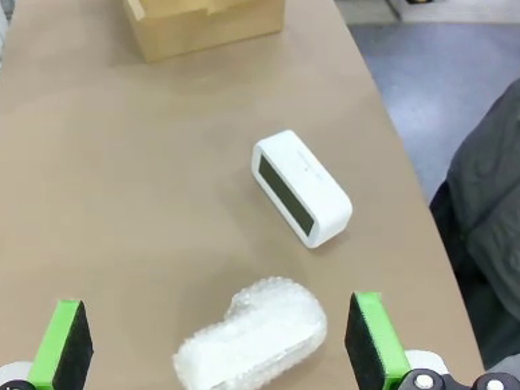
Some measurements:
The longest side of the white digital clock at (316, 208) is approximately 13.7 cm.
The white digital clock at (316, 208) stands 7.2 cm high.
